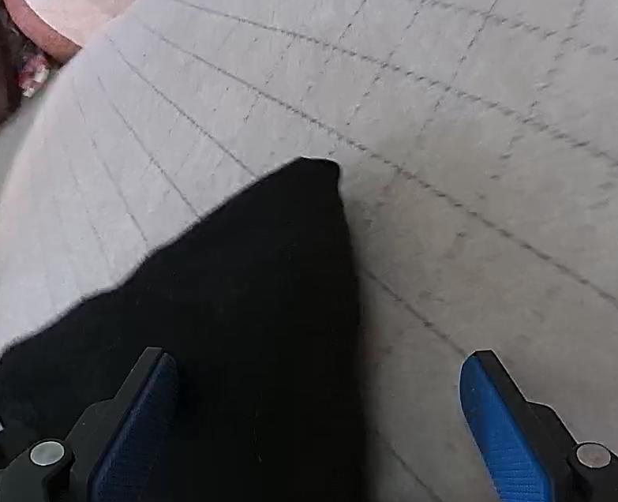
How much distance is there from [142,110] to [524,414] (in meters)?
0.315

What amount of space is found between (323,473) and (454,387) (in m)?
0.042

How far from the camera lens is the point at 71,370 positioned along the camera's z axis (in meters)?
0.148

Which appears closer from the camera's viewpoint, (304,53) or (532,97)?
(532,97)

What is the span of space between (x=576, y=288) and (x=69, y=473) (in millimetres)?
121

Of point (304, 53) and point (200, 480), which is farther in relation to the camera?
point (304, 53)

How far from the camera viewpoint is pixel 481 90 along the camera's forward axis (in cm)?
14.8

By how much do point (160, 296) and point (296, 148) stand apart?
0.088 meters

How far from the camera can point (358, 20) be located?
0.201 m

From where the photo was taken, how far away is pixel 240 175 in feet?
0.716

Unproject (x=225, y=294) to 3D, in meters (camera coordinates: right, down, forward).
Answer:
(-0.024, 0.012, 0.137)

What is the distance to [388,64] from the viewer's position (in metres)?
0.181

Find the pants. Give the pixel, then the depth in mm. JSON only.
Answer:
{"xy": [247, 394], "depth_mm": 123}

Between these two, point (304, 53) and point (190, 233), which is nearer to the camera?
point (190, 233)

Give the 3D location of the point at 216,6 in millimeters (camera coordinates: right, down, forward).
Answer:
(-66, -171, 307)

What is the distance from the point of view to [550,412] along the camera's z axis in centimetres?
8.5

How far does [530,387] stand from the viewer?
0.109 meters

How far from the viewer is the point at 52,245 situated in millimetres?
357
